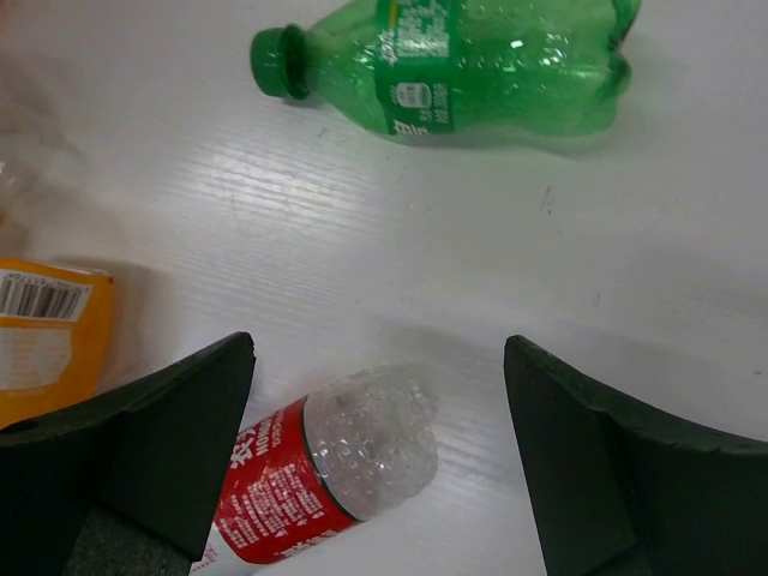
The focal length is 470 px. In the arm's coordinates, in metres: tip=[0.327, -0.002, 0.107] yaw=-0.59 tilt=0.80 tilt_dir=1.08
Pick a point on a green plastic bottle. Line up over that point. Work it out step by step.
Green plastic bottle: pixel (406, 66)
Going straight down, the gripper lands at: (403, 308)
Error right in the image ~ 0.006 m
Error up in the image ~ 0.098 m
Image right, in the arm's axes = (cos(yaw), sin(yaw)) = (cos(-0.59), sin(-0.59)) = (0.831, -0.556)
Image up, in the arm's axes = (-sin(yaw), cos(yaw)) = (0.556, 0.831)
Move = error right * image right + error up * image up = 0.006 * (0.831, -0.556) + 0.098 * (0.556, 0.831) = (0.059, 0.078) m
Goal = tip + move = (0.327, -0.002) + (0.059, 0.078) = (0.386, 0.076) m
Distance to move = sqrt(0.059**2 + 0.078**2) = 0.098 m
Lined up before the move (within 0.02 m)? 0.098 >= 0.02, so no
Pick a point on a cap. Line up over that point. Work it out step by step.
Cap: pixel (279, 48)
Going straight down, the gripper lands at: (403, 308)
Error right in the image ~ -0.052 m
Error up in the image ~ 0.117 m
Image right, in the arm's axes = (cos(yaw), sin(yaw)) = (cos(-0.59), sin(-0.59)) = (0.831, -0.556)
Image up, in the arm's axes = (-sin(yaw), cos(yaw)) = (0.556, 0.831)
Move = error right * image right + error up * image up = -0.052 * (0.831, -0.556) + 0.117 * (0.556, 0.831) = (0.022, 0.126) m
Goal = tip + move = (0.327, -0.002) + (0.022, 0.126) = (0.349, 0.124) m
Distance to move = sqrt(0.022**2 + 0.126**2) = 0.128 m
Lined up before the move (within 0.02 m)? 0.128 >= 0.02, so no
